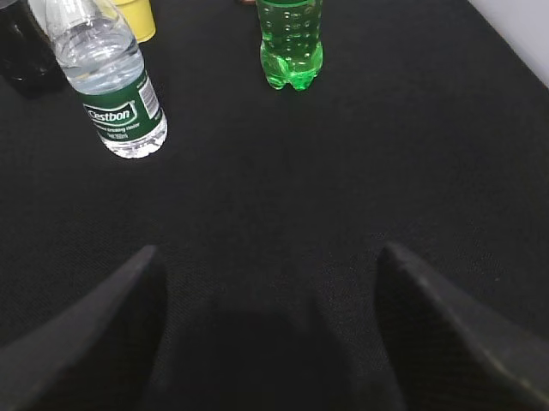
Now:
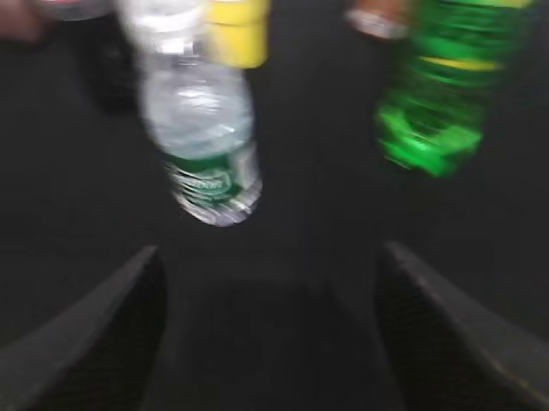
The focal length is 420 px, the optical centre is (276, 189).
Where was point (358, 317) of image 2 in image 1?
[255, 191]
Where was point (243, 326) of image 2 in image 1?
[170, 216]
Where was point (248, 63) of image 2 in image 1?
[140, 37]
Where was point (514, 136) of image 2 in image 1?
[353, 53]
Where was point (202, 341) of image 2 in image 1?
[140, 232]
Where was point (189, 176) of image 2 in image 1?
[101, 110]
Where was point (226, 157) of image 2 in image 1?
[127, 88]
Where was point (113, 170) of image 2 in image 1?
[40, 136]
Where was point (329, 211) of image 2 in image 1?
[224, 129]
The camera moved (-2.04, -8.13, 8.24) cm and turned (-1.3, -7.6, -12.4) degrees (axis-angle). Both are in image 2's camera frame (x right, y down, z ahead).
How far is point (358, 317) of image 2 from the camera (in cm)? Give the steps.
In image 1: (255, 191)
Lens distortion: small
Without the rotation = (255, 191) rotated by (1.3, 7.6, 12.4) degrees = (311, 183)
Parallax in y = 183 - 317 = -134 px
Pixels from centre = 183 - 189 = -6 px
Depth = (focal length · move down - pixels from centre · move ahead) / parallax = (420 · (-8.13) - (-6) · 8.24) / (-134) = (-3414.6 - (-49.44)) / (-134) = -3365.16 / (-134) = 25.1 cm
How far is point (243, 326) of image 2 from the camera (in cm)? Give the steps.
In image 1: (170, 216)
Lens distortion: small
Without the rotation = (170, 216) rotated by (1.3, 7.6, 12.4) degrees = (225, 189)
Parallax in y = 189 - 326 = -137 px
Pixels from centre = 189 - 189 = 0 px
Depth = (focal length · move down - pixels from centre · move ahead) / parallax = (420 · (-8.13) - 0 · 8.24) / (-137) = (-3414.6 - 0) / (-137) = -3414.6 / (-137) = 24.9 cm
